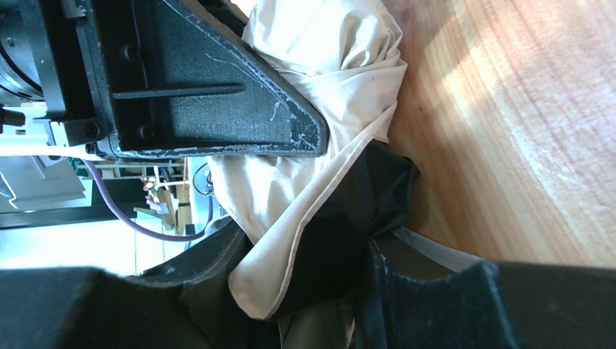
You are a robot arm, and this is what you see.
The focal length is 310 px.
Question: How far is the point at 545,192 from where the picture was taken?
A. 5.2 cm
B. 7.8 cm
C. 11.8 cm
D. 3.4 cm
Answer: B. 7.8 cm

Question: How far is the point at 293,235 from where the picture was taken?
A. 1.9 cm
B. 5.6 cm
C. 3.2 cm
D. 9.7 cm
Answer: D. 9.7 cm

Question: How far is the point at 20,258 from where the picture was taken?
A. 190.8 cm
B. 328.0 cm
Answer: B. 328.0 cm

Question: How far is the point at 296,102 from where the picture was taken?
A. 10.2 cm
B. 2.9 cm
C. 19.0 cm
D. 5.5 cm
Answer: A. 10.2 cm

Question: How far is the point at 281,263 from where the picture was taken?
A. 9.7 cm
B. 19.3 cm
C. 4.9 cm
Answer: A. 9.7 cm

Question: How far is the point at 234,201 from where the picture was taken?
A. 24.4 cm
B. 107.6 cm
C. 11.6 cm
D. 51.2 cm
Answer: C. 11.6 cm

